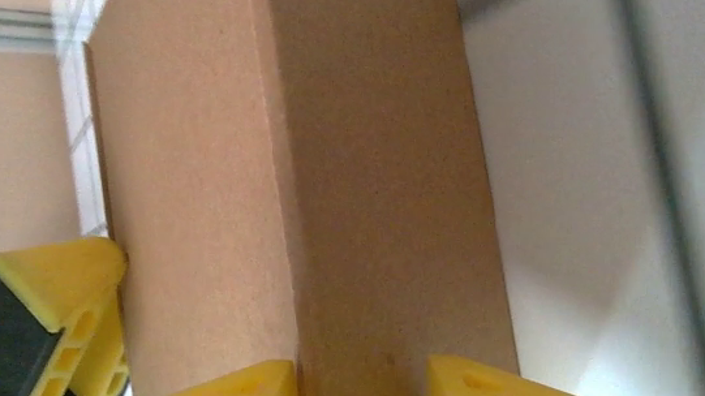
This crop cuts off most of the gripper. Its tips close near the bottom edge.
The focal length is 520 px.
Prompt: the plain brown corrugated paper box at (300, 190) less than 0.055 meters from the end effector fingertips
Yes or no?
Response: Yes

